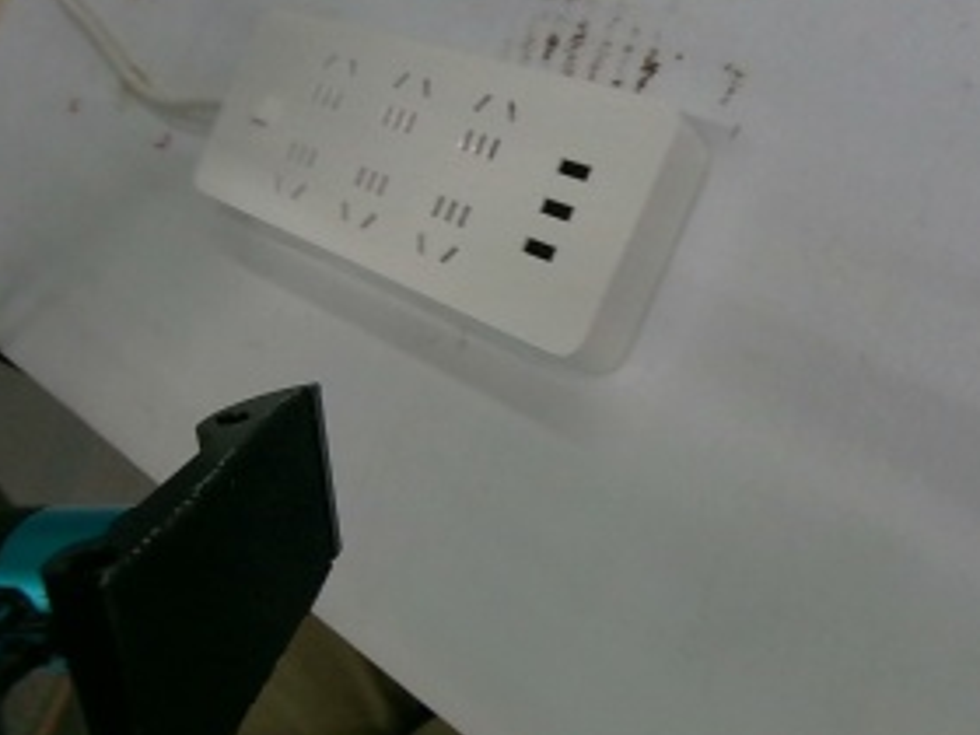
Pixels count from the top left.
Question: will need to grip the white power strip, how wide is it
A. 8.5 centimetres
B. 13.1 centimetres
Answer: A.

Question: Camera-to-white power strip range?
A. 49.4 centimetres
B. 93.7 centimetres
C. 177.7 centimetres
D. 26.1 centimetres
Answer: D.

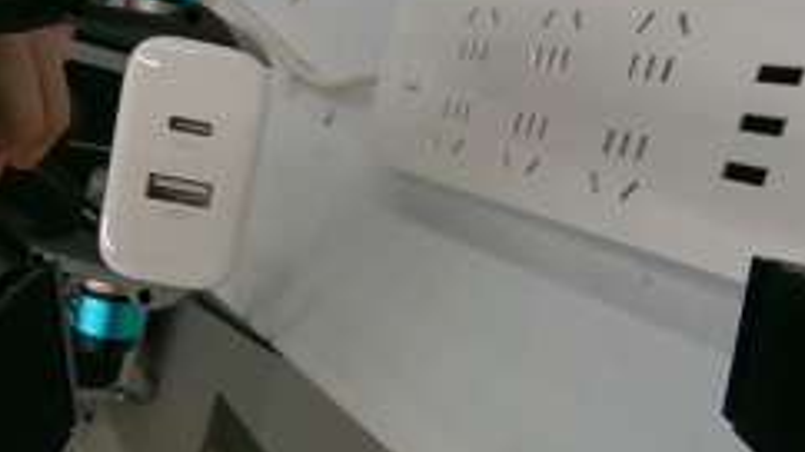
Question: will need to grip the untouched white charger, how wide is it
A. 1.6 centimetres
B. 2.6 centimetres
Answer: B.

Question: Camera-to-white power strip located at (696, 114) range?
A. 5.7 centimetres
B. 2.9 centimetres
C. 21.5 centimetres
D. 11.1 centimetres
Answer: C.

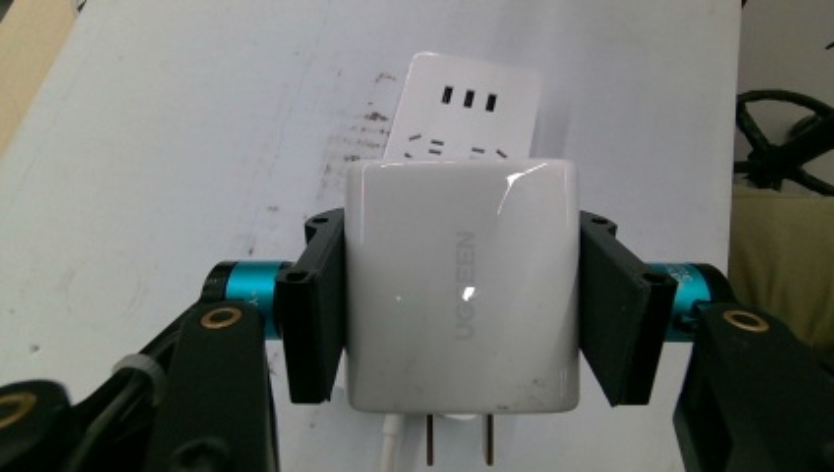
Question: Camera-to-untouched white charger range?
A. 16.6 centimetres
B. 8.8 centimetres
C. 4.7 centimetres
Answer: B.

